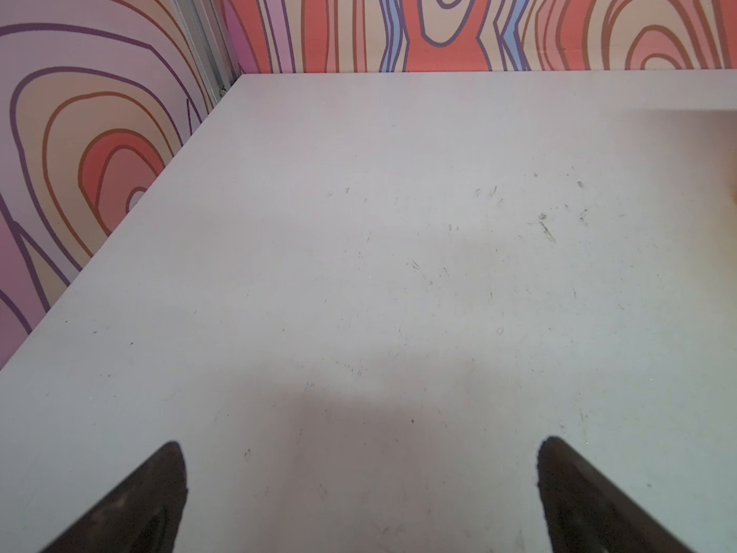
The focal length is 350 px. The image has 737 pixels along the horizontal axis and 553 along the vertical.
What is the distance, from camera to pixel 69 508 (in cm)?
15.8

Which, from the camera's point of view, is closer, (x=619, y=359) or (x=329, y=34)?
(x=619, y=359)

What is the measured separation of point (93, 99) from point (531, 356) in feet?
1.26

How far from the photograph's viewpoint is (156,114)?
361mm

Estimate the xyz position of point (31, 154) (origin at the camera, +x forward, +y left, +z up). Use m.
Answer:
(0.254, 0.253, 0.086)

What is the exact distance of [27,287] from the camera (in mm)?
261

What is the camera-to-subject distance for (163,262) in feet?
0.79

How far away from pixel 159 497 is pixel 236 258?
16.7 cm

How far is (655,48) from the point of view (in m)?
0.35

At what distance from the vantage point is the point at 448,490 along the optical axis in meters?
0.15

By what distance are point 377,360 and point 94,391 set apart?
154 millimetres

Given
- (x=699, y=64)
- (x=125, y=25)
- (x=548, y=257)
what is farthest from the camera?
(x=699, y=64)

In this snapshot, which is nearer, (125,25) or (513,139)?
(513,139)

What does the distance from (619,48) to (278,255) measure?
0.39 m

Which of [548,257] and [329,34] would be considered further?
[329,34]

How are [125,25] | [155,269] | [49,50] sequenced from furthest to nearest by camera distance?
[125,25] > [49,50] > [155,269]

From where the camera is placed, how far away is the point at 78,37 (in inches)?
10.90

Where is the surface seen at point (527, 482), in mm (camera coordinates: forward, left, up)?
(151, -65, -79)

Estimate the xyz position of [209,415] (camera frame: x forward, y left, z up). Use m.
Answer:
(0.177, 0.080, -0.064)

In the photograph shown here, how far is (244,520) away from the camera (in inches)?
5.92

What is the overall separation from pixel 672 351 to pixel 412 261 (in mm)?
135

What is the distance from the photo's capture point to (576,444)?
0.16m

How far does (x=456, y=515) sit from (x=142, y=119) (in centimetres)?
40.8
